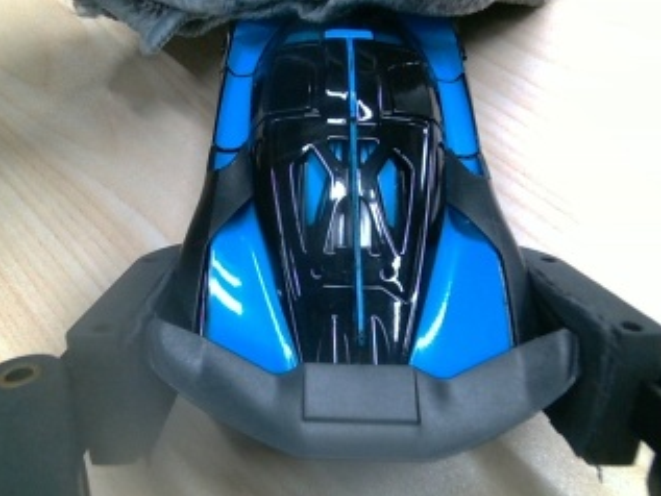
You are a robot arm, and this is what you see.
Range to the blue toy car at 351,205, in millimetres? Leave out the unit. 76
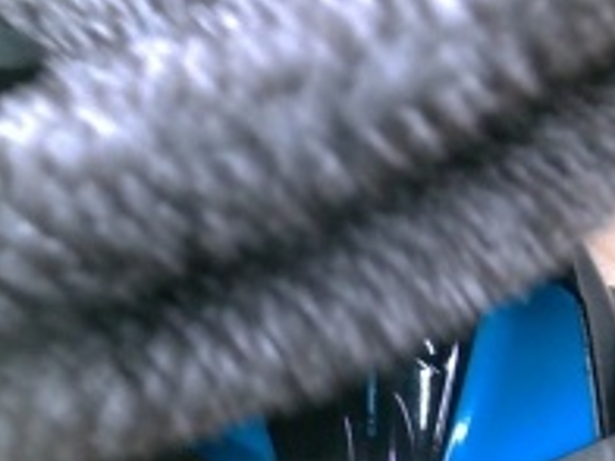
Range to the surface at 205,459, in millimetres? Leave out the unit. 62
